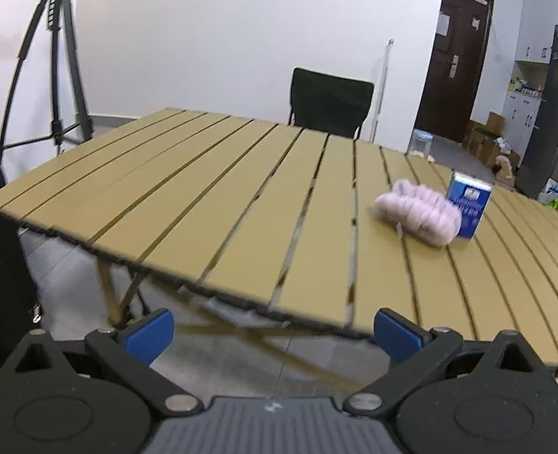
The estimated depth of the tan slatted table located at (x=209, y=206) from the camera is 0.344m.
The estimated depth of the black chair located at (x=330, y=104) from the camera is 1.298m.
The estimated depth of the pink fluffy cloth located at (x=418, y=217) from the camera is 0.321m.
The estimated depth of the point at (x=46, y=225) from the camera is 0.266m.
The estimated depth of the point at (x=71, y=270) from the camera is 0.868m.
The estimated depth of the tripod located at (x=51, y=62) from the camera is 0.549m.
distance from the tripod located at (x=51, y=62) to the black chair located at (x=330, y=104) is roughly 1.094m
